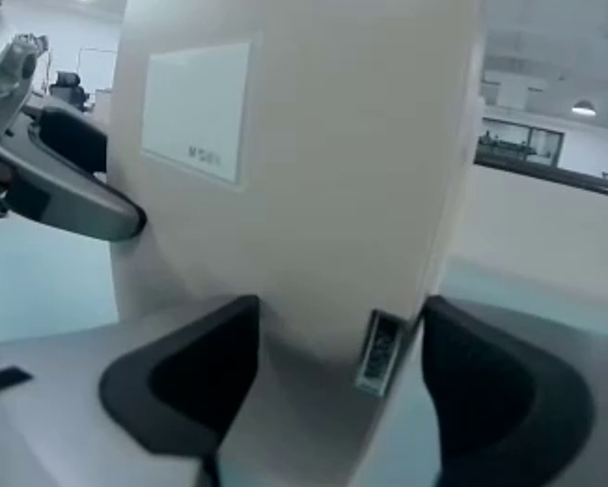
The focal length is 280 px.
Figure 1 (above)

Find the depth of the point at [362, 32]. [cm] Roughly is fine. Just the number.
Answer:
7
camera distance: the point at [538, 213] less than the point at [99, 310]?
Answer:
No.
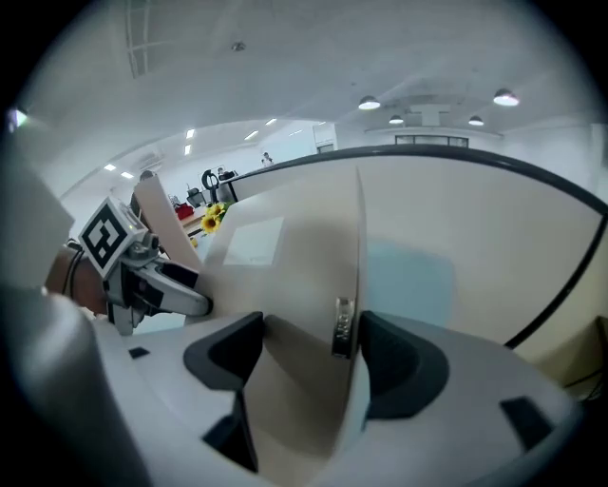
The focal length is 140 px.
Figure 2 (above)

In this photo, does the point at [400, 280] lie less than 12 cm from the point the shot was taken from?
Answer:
No.
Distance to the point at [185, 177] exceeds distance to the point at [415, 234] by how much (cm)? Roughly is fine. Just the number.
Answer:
417
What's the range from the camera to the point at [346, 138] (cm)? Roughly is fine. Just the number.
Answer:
486
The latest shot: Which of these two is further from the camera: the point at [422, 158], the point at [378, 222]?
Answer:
point at [378, 222]
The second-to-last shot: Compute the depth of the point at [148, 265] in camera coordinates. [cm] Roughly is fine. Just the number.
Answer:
18
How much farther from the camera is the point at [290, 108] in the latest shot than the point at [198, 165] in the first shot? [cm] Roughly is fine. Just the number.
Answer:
260
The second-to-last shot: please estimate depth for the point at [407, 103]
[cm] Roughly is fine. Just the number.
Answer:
7
